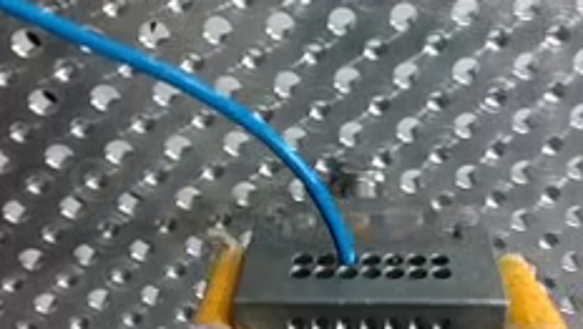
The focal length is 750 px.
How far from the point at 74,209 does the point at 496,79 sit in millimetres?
152

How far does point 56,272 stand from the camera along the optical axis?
0.284 m

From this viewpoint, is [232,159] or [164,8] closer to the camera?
[164,8]

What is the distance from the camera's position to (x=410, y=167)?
0.849ft

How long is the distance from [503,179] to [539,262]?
3.9 centimetres

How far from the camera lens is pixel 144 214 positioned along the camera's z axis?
0.271 metres

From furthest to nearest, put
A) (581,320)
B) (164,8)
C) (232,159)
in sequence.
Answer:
(581,320)
(232,159)
(164,8)

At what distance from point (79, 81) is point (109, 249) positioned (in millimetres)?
64

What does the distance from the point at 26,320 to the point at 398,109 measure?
16.0 centimetres

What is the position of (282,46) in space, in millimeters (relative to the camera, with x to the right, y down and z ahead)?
(-3, -38, 242)

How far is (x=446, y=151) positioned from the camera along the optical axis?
0.839ft

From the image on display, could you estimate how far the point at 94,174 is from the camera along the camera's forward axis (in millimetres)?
266

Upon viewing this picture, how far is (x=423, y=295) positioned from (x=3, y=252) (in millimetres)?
201

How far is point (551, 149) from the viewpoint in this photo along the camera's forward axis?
0.254 meters

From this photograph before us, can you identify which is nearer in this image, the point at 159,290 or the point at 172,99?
the point at 172,99

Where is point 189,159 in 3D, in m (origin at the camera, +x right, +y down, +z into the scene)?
(-0.034, -0.002, 0.261)

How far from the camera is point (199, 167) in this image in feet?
0.860

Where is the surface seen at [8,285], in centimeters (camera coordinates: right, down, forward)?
(-10.3, 4.4, 29.0)

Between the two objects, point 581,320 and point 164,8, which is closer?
point 164,8

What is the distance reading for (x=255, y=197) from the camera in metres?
0.267

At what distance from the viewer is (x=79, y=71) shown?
0.817 ft

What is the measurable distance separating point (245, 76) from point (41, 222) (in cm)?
9.1

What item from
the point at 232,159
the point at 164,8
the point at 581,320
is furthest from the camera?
the point at 581,320
